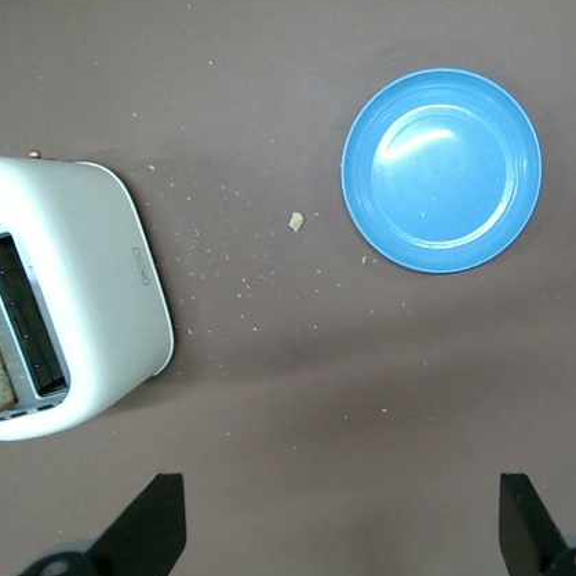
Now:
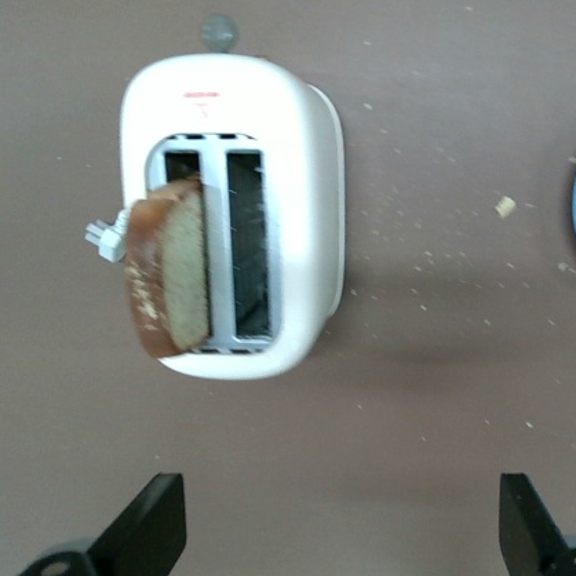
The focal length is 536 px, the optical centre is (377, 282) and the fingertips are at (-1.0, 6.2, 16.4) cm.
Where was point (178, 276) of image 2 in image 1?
out of view
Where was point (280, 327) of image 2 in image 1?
[70, 377]
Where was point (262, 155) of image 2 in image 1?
[11, 235]
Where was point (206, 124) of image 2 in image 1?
out of view
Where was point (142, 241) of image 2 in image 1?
out of view
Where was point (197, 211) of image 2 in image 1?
out of view
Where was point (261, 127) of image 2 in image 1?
[1, 213]
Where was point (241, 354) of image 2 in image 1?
[46, 410]
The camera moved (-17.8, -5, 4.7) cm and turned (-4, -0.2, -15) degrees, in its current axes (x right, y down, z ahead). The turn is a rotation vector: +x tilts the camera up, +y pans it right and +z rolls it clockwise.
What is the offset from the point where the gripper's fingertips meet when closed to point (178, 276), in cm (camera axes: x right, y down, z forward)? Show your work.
Same point in image 1: out of view, so can't triangulate
Estimated depth ≈ 32.2 cm
Right of the camera ≈ -12.1 cm
Down from the camera ≈ -0.4 cm
From the fingertips = (right, down, depth) - fingertips = (-12.1, -0.4, 32.2) - (-1.0, 6.2, 16.4) = (-11.1, -6.6, 15.8) cm
Between the fingers? no
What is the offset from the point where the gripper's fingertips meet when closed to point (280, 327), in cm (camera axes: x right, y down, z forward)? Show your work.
Same point in image 1: (70, 377)
Lens distortion: small
Corrected for the turn = (70, 377) rotated by (4, 0.2, 15) degrees = (65, 258)
Disparity in x = 65 - 280 = -215 px
Pixels from centre = 65 - 377 = -312 px
Depth = (focal length * move right - pixels from centre * move ahead) / disparity = (536 * (-17.8) - (-312) * 4.7) / (-215) = (-9540.8 - (-1466.4)) / (-215) = -8074.4 / (-215) = 37.6 cm
Right of the camera = (x - centre x) * depth / focal length = (280 - 377) * 37.6 / 536 = -6.8 cm
Down from the camera = (y - centre y) * depth / focal length = (327 - 282) * 37.6 / 536 = 3.2 cm
From the fingertips = (right, down, depth) - fingertips = (-6.8, 3.2, 37.6) - (-1.0, 6.2, 16.4) = (-5.8, -3.0, 21.2) cm
Between the fingers? no
